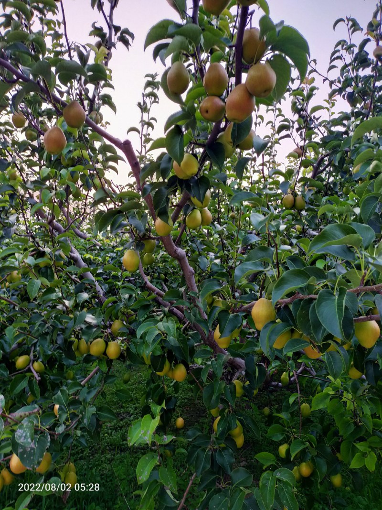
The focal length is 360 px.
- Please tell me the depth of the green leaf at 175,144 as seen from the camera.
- It's 0.799 meters away.
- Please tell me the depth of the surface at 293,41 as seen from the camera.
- It's 0.679 meters away.
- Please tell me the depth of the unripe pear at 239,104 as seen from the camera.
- It's 0.726 meters away.
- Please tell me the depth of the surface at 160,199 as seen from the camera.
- It's 0.932 meters away.
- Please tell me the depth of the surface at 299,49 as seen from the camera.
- It's 0.686 meters away.
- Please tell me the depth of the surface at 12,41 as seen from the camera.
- It's 0.882 meters away.
